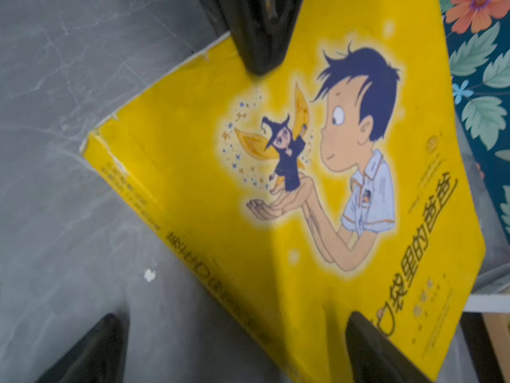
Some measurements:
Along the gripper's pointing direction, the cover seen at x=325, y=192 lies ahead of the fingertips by 4.2 centimetres.
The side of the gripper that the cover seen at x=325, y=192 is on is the right.
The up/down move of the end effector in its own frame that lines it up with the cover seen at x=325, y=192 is 2.6 centimetres up.
